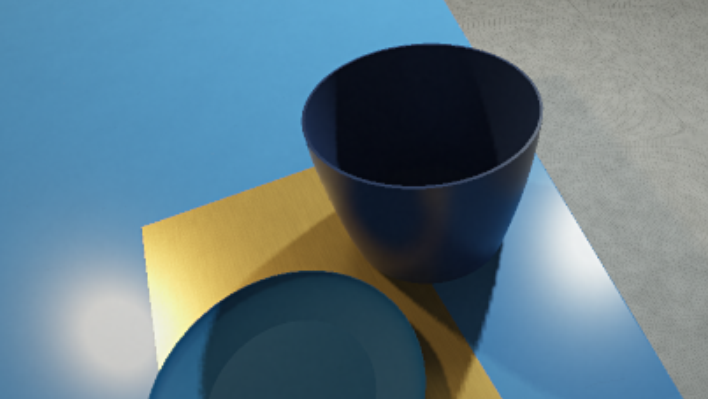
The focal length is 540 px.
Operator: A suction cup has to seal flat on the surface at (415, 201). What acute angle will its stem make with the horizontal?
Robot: Roughly 3°
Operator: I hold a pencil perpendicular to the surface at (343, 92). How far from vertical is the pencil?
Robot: Roughly 85°
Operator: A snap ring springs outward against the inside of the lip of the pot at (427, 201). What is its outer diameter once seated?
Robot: Roughly 184 mm
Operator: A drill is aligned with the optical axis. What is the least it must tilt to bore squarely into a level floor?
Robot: Roughly 45°
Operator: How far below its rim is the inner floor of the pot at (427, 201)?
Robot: Roughly 134 mm
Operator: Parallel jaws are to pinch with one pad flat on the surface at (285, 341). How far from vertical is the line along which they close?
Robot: Roughly 0°
